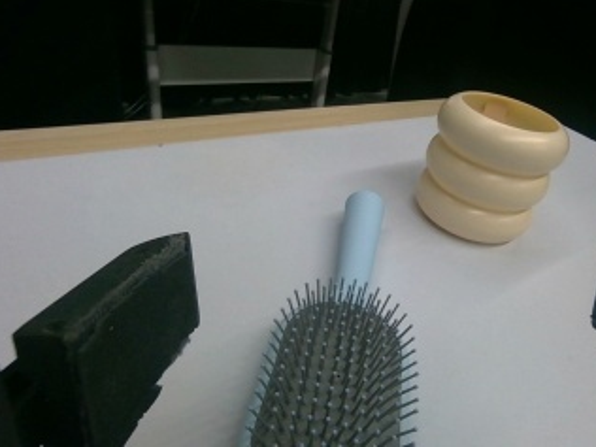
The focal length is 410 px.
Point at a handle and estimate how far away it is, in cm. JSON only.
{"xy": [363, 221], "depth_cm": 28.9}
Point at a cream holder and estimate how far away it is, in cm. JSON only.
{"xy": [498, 148], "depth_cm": 28.9}
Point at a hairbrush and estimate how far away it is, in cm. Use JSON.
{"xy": [327, 376], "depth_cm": 17.6}
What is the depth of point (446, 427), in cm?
20.5
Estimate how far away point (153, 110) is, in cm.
154.3
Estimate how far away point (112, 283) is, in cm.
6.6
